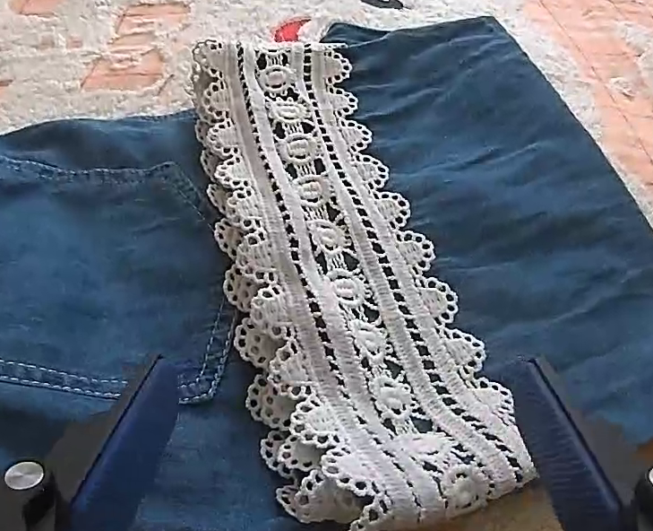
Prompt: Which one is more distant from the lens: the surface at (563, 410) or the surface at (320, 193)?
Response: surface at (320, 193)

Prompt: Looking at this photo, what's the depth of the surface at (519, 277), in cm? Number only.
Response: 18.8

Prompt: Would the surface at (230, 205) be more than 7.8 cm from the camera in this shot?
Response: Yes.

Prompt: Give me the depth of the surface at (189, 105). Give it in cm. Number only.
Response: 25.9

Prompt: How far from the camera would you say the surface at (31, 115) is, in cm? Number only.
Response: 24.6

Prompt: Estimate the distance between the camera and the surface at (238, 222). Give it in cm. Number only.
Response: 17.9

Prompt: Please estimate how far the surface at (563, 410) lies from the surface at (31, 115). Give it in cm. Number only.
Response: 26.9

